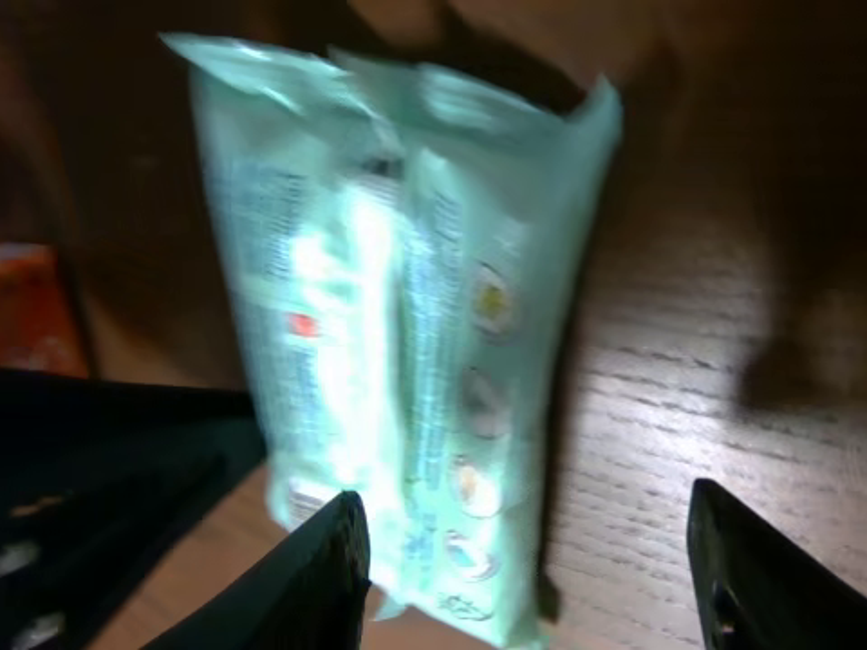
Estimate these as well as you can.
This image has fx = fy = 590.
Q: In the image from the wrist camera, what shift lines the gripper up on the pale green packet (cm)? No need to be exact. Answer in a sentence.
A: Pointing the fingers straight at the pale green packet calls for a shift of 2cm left and 5cm up.
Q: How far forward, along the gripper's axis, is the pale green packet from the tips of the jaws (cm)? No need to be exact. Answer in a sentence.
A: Moving straight along its axis, the tool tip reaches the level of the pale green packet after 2cm.
